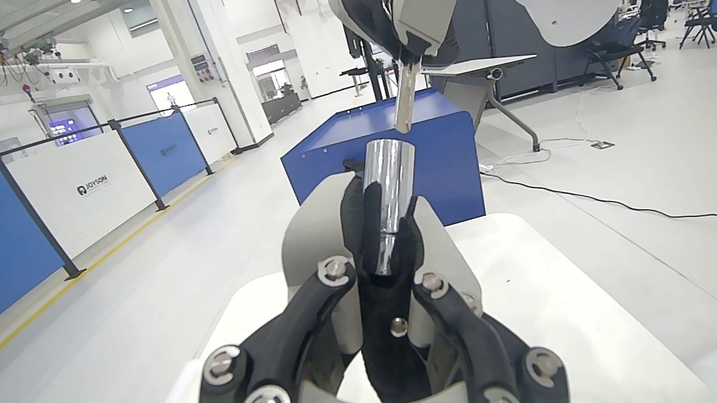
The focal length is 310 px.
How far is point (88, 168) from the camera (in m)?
3.015
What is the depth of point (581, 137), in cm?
253.6
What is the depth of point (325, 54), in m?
7.132
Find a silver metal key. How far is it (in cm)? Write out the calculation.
Pixel: (405, 99)
Opposite edges: (401, 132), (411, 62)
Apparent span = sqrt((411 - 401)^2 + (132 - 62)^2) = 71 px
Physical span ≈ 2.9 cm
Distance = focal length * physical span / apparent span = 310 * 2.9 / 71 = 12.7 cm
